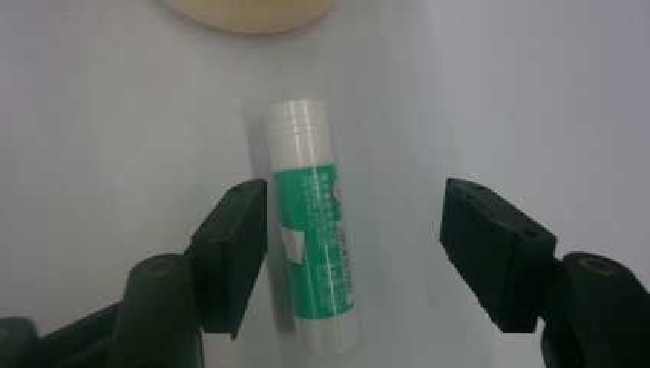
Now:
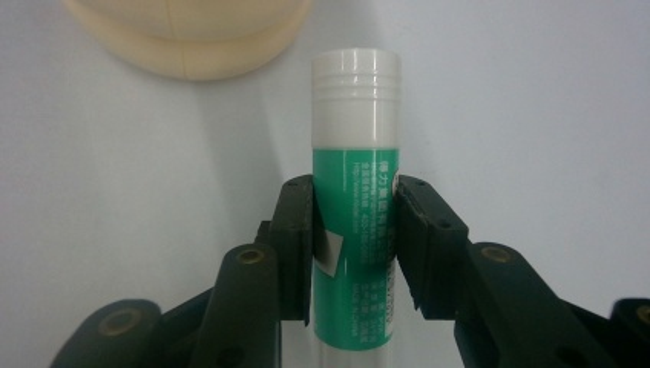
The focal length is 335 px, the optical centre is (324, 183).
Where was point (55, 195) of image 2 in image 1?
[87, 142]
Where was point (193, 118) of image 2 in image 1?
[230, 75]
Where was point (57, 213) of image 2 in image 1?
[88, 161]
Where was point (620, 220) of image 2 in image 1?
[641, 214]
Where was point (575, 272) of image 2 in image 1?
hidden
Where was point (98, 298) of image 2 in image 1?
[127, 250]
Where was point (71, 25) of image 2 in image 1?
out of view
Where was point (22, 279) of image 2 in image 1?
[52, 225]
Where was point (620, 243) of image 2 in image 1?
[639, 236]
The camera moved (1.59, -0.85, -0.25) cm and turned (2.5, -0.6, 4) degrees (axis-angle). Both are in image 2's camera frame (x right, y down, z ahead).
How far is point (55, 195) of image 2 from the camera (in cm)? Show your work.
Same point in image 1: (87, 142)
Lens distortion: small
Without the rotation = (87, 142) rotated by (-2.5, 0.6, -4) degrees = (91, 173)
Shift in x = 91 − 55 = 36 px
Pixels from centre = 91 − 324 = -233 px
Depth = (focal length × move right − pixels from centre × move ahead) / shift = (335 × 1.59 − (-233) × (-0.25)) / 36 = (532.65 − 58.25) / 36 = 474.4 / 36 = 13.2 cm
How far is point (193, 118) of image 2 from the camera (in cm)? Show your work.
Same point in image 1: (230, 75)
Lens distortion: small
Without the rotation = (230, 75) rotated by (-2.5, 0.6, -4) degrees = (228, 98)
Shift in x = 228 − 193 = 35 px
Pixels from centre = 228 − 324 = -96 px
Depth = (focal length × move right − pixels from centre × move ahead) / shift = (335 × 1.59 − (-96) × (-0.25)) / 35 = (532.65 − 24) / 35 = 508.65 / 35 = 14.5 cm
